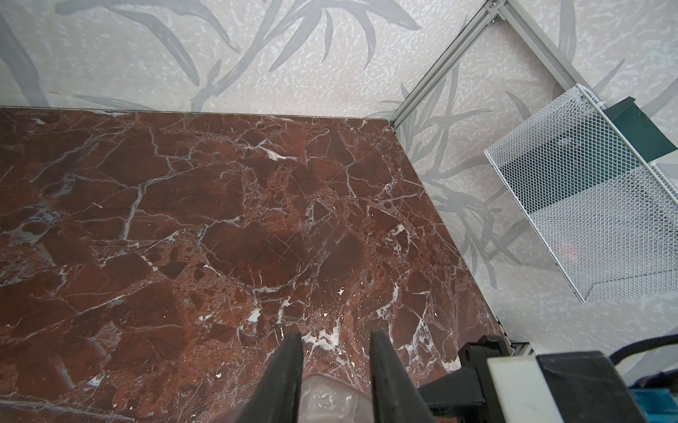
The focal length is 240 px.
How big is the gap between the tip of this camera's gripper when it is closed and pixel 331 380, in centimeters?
33.5

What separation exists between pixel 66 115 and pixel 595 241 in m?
0.938

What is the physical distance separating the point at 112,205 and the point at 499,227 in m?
0.831

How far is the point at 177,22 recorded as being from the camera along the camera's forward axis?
349 millimetres

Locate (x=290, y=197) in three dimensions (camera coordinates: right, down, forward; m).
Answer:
(-0.096, -0.025, 0.484)

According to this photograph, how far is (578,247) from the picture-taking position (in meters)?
0.476

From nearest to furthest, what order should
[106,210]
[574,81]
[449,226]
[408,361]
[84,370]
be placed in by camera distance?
[84,370]
[106,210]
[408,361]
[574,81]
[449,226]

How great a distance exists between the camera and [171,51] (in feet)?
1.235

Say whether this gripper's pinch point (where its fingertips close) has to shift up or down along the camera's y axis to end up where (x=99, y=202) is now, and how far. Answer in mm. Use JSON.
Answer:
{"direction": "up", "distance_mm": 60}

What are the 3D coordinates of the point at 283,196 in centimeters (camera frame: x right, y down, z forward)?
(-11.0, -2.6, 47.5)

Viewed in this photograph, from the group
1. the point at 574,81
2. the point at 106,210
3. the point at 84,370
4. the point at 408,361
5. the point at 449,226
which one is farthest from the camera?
the point at 449,226

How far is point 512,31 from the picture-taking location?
0.561 meters

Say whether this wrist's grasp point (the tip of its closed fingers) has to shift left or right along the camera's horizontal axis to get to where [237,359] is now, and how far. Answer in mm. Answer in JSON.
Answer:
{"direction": "left", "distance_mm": 140}

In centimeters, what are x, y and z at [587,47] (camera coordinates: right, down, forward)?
(50.3, -30.8, 47.8)

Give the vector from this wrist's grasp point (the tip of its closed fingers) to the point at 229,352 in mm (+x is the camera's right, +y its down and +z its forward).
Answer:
(-150, 135, 234)

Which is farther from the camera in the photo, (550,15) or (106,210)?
(550,15)

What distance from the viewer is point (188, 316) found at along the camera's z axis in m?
0.324

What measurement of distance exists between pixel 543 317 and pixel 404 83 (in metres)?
0.704

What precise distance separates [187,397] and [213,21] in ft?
1.629

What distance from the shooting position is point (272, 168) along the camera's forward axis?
0.490m

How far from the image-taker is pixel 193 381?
299 millimetres

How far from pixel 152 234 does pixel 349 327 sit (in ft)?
1.128

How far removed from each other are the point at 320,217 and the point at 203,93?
1.042ft

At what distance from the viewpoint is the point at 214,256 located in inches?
14.62

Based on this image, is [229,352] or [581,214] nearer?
[229,352]

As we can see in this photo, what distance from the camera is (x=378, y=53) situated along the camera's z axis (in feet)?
1.872

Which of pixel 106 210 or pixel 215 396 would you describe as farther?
pixel 106 210
